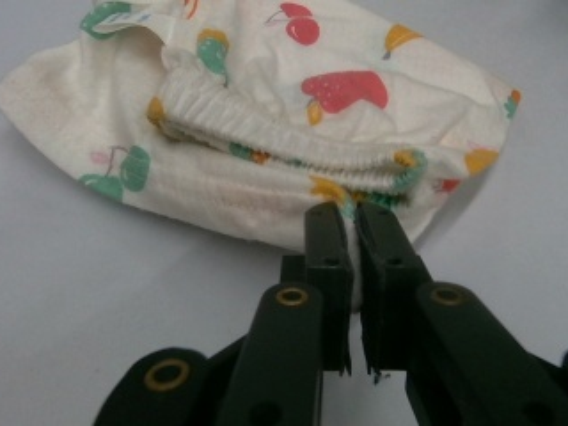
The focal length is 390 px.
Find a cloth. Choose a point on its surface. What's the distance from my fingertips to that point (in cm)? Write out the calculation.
Where the fingertips would meet: pixel (340, 238), depth ~ 11.4 cm
Cloth: pixel (233, 110), depth ~ 11.3 cm
Ahead = object depth - fingertip depth = 11.3 - 11.4 = -0.1 cm
Right of the fingertips ~ -3.1 cm
Down from the fingertips ~ -3.7 cm
Distance = sqrt(ahead**2 + right**2 + down**2) = sqrt((-0.1)**2 + (-3.1)**2 + (-3.7)**2) = 4.8 cm
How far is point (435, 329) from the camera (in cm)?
6.2
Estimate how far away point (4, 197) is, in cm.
13.1
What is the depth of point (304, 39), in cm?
16.6
